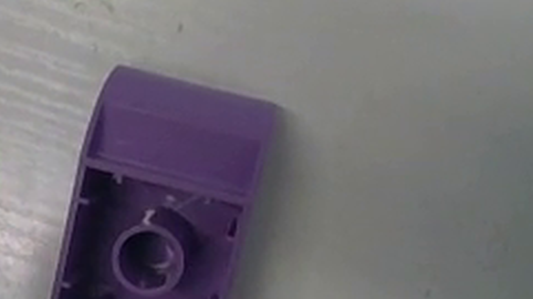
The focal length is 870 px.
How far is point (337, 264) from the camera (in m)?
0.172
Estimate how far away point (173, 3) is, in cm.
16.3
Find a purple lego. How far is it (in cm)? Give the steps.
Pixel: (173, 149)
Opposite edges: (71, 212), (238, 256)
Apparent size = sqrt((238 - 71)**2 + (256 - 212)**2) = 173 px
Actual size ~ 3.1 cm
Distance = focal length * actual size / apparent size = 870 * 3.1 / 173 = 15.6 cm
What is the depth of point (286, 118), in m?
0.166
